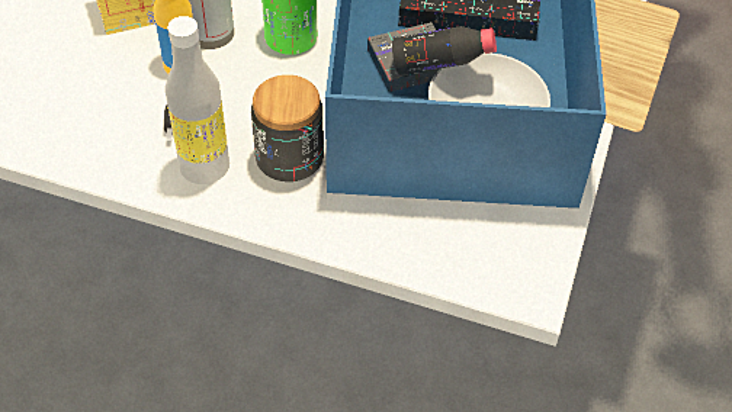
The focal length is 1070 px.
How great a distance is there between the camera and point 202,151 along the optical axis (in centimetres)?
122.7

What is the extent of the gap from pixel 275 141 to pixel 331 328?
29.79 inches

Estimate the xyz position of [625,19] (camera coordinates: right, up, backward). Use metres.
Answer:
(0.358, 0.257, -1.457)

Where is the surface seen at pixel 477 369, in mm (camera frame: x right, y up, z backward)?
(193, -283, -1869)

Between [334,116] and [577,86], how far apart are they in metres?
0.33

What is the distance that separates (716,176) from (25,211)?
135.4 centimetres

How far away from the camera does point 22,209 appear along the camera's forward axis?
205.4 centimetres

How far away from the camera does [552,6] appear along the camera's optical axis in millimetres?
1465

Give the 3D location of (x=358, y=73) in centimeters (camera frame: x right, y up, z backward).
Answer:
(-1.0, 17.2, -138.3)

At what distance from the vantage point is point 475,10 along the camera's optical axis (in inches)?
55.32

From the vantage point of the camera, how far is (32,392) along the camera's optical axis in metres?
1.83

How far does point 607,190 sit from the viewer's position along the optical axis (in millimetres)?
2104

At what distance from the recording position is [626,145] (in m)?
2.17

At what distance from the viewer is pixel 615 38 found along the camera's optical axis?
143.5cm

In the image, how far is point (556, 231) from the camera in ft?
4.08
